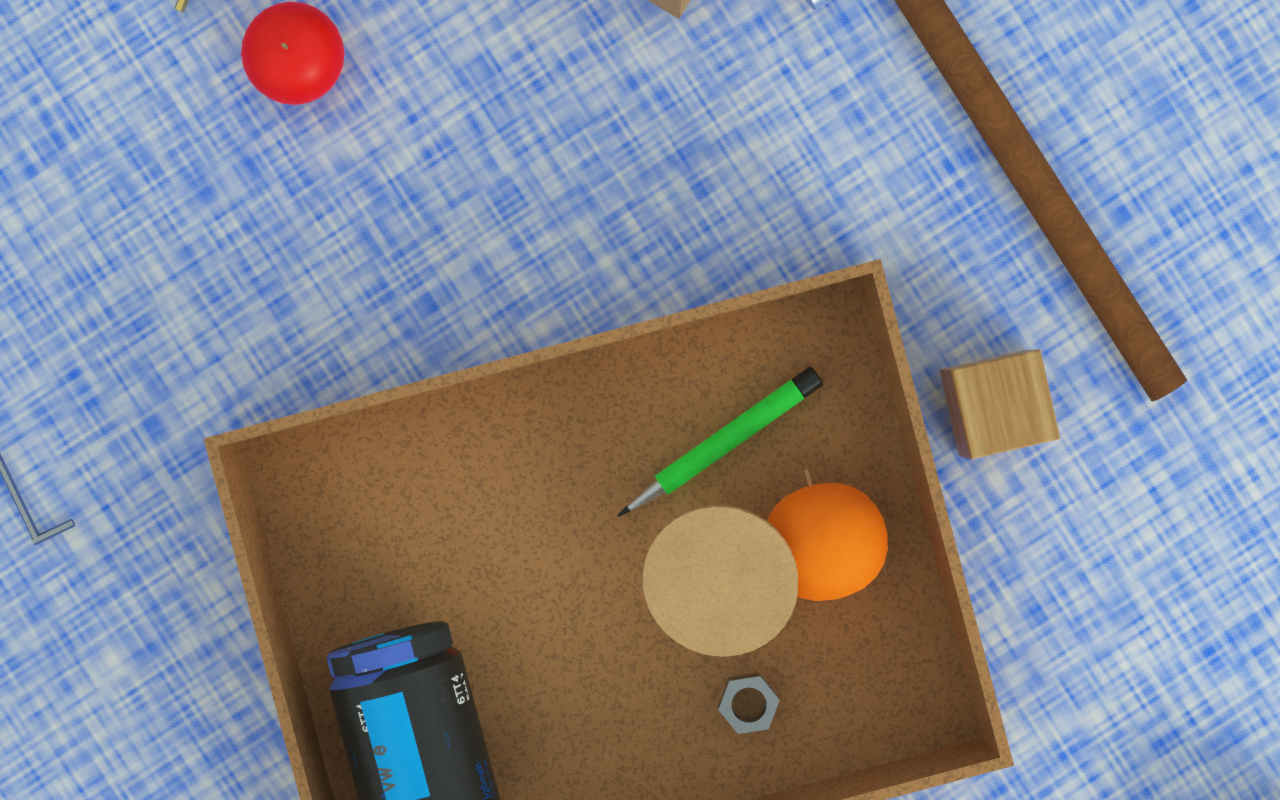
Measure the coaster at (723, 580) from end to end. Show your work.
Real size ≈ 9.0 cm
Endpoints: (643, 580), (798, 580)
Size in pixels = 798 − 643 = 155 px
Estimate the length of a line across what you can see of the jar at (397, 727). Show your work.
Real size ≈ 7.9 cm
Endpoints: (343, 742), (475, 707)
Size in pixels = √((475 − 343)² + (742 − 707)²) = 137 px
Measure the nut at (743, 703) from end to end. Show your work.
Real size ≈ 3.6 cm
Endpoints: (718, 708), (778, 698)
Size in pixels = √((778 − 718)² + (708 − 698)²) = 61 px
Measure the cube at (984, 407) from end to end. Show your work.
Real size ≈ 5.8 cm
Endpoints: (950, 415), (1049, 393)
Size in pixels = √((1049 − 950)² + (415 − 393)²) = 101 px
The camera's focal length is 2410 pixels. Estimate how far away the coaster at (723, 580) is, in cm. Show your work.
Distance from the camera = focal length × real size / size in pixels = 2410 × 9.0 / 155 = 139.9 cm
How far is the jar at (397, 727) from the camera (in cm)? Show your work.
Distance from the camera = focal length × real size / size in pixels = 2410 × 7.9 / 137 = 139.0 cm
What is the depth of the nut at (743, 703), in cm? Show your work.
Distance from the camera = focal length × real size / size in pixels = 2410 × 3.6 / 61 = 142.2 cm
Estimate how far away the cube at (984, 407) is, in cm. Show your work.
Distance from the camera = focal length × real size / size in pixels = 2410 × 5.8 / 101 = 138.4 cm
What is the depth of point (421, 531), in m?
1.45
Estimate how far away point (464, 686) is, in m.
1.40
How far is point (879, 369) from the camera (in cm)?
144.8
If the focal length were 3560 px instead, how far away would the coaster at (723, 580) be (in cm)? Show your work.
Distance from the camera = focal length × real size / size in pixels = 3560 × 9.0 / 155 = 206.7 cm
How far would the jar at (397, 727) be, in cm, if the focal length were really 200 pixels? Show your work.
Distance from the camera = focal length × real size / size in pixels = 200 × 7.9 / 137 = 11.5 cm
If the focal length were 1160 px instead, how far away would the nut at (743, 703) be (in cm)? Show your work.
Distance from the camera = focal length × real size / size in pixels = 1160 × 3.6 / 61 = 68.5 cm
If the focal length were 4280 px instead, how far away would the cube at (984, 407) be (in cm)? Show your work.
Distance from the camera = focal length × real size / size in pixels = 4280 × 5.8 / 101 = 245.8 cm
